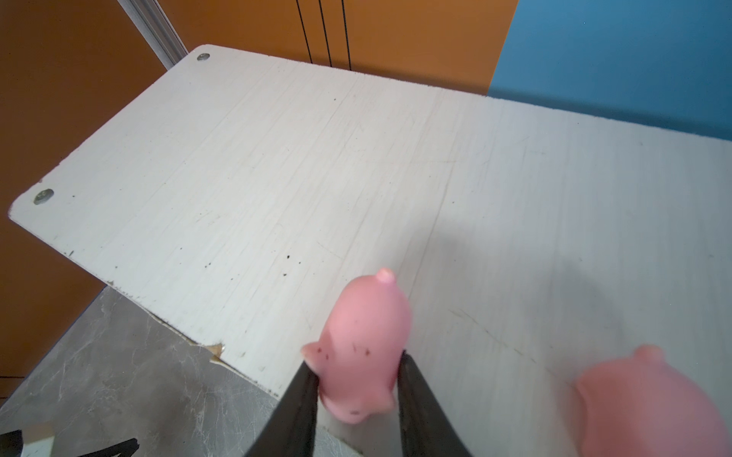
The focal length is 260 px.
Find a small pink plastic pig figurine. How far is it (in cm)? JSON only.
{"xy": [354, 356], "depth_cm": 8.4}
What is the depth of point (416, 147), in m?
0.159
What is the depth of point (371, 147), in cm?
16.3
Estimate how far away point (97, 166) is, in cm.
18.2
